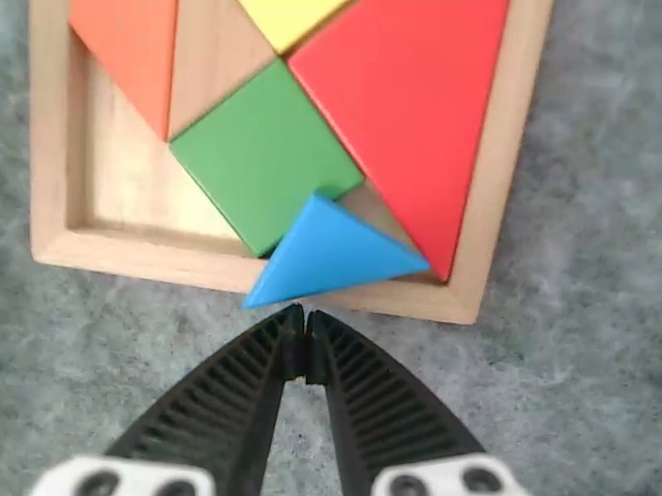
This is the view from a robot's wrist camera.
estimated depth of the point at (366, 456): 3 inches
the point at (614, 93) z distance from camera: 5 inches
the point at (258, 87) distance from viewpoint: 4 inches
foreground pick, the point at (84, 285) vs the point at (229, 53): the point at (229, 53)
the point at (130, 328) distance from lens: 6 inches
